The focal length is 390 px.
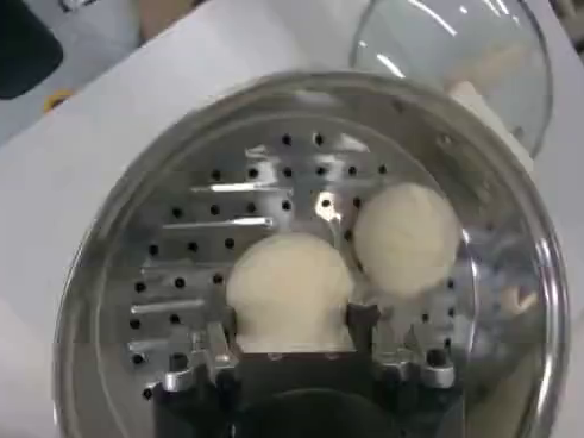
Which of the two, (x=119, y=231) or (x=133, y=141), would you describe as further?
(x=133, y=141)

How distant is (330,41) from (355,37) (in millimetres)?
32

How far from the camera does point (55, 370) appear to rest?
164 millimetres

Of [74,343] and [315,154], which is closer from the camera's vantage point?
[74,343]

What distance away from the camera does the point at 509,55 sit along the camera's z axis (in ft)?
1.389

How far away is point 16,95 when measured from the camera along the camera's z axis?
76.6 cm

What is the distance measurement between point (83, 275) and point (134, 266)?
66 mm

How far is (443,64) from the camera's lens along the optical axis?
1.587 feet

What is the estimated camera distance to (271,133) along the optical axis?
266 mm

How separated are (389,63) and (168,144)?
360 mm

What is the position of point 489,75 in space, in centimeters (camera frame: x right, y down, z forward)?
(21.0, -15.3, 42.3)

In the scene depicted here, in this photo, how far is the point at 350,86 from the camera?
21.4 centimetres

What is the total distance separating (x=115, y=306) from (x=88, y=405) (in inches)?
2.30

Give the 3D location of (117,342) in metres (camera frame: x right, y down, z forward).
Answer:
(-0.108, 0.076, 0.233)

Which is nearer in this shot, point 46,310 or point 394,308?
point 394,308

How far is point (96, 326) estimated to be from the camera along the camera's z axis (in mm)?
224

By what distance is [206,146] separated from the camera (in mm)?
252
